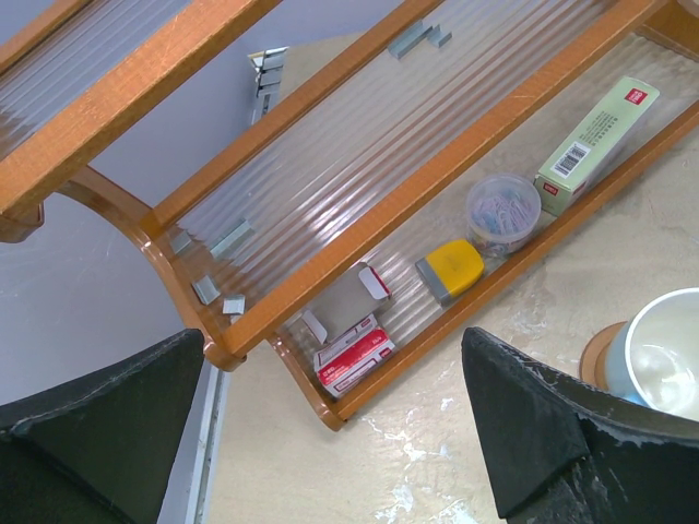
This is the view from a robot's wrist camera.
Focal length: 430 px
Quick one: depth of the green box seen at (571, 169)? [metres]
0.341 m
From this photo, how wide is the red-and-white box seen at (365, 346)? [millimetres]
40 mm
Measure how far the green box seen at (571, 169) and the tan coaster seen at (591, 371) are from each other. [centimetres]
16.2 cm
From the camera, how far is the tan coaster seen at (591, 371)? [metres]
0.331 m
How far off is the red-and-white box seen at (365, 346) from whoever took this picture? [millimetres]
358 mm
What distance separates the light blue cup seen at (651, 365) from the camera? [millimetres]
314 mm
